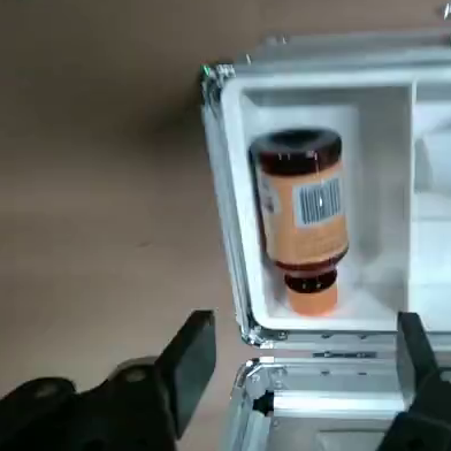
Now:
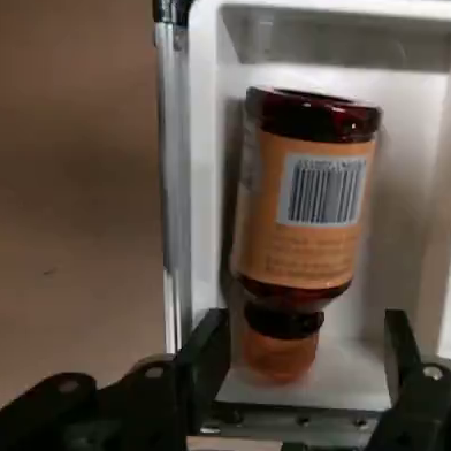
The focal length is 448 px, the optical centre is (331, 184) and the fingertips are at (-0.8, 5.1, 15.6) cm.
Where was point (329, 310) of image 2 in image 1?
[339, 266]
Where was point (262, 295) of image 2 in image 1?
[294, 270]
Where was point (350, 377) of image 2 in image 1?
[359, 308]
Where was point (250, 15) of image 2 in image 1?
[260, 90]
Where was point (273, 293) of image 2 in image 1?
[301, 268]
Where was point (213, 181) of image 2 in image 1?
[247, 191]
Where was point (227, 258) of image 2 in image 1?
[265, 246]
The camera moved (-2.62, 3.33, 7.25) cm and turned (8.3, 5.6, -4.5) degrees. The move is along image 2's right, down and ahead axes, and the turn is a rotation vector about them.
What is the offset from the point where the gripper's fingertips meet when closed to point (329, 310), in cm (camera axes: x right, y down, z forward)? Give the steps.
In image 1: (339, 266)
Lens distortion: small
Without the rotation = (339, 266) rotated by (-8.3, -5.6, 4.5) degrees = (285, 334)
Disparity in x = 285 - 329 = -44 px
Pixels from centre = 285 - 331 = -46 px
Depth = (focal length * move right - pixels from centre * move ahead) / disparity = (448 * (-2.62) - (-46) * 7.25) / (-44) = (-1173.76 - (-333.5)) / (-44) = -840.26 / (-44) = 19.1 cm
Right of the camera = (x - centre x) * depth / focal length = (329 - 331) * 19.1 / 448 = -0.1 cm
Down from the camera = (y - centre y) * depth / focal length = (310 - 184) * 19.1 / 448 = 5.4 cm
Offset = (right, down, depth) - fingertips = (-0.1, 5.4, 19.1) - (-0.8, 5.1, 15.6) = (0.7, 0.3, 3.5) cm
Between the fingers? no
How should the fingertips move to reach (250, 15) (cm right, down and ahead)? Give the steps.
In image 1: (260, 90)
Lens distortion: small
Without the rotation = (260, 90) rotated by (-8.3, -5.6, 4.5) degrees = (221, 148)
Disparity in y = 148 - 15 = 133 px
Pixels from centre = 148 - 184 = -36 px
Depth = (focal length * move down - pixels from centre * move ahead) / disparity = (448 * 3.33 - (-36) * 7.25) / 133 = (1491.84 - (-261)) / 133 = 1752.84 / 133 = 13.2 cm
Right of the camera = (x - centre x) * depth / focal length = (250 - 331) * 13.2 / 448 = -2.4 cm
Down from the camera = (y - centre y) * depth / focal length = (15 - 184) * 13.2 / 448 = -5.0 cm
Offset = (right, down, depth) - fingertips = (-2.4, -5.0, 13.2) - (-0.8, 5.1, 15.6) = (-1.6, -10.1, -2.4) cm
Between the fingers? no
